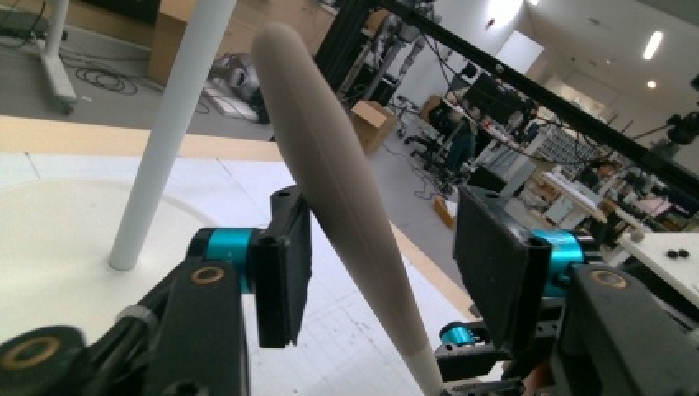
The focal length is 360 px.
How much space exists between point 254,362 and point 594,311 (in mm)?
270

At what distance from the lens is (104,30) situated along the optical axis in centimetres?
205.4

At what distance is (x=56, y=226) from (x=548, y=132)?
3916 millimetres

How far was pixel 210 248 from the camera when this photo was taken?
0.251 ft

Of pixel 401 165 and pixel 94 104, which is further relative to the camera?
pixel 401 165

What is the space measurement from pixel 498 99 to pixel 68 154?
3804 mm

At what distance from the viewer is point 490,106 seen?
3632 millimetres

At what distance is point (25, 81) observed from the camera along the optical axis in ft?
4.715

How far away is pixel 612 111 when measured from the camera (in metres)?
4.411

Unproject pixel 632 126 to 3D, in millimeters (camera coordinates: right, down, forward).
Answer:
(3463, -879, 4348)

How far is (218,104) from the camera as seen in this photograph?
220.2cm

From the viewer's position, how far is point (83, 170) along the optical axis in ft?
1.117

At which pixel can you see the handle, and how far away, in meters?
(330,174), 0.084 meters

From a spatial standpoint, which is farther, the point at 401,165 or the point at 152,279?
the point at 401,165

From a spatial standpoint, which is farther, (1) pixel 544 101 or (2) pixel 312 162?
(1) pixel 544 101

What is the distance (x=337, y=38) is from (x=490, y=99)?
2773mm

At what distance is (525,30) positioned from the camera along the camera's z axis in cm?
468.1

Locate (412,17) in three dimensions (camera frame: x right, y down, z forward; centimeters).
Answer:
(20.8, -59.3, 117.0)
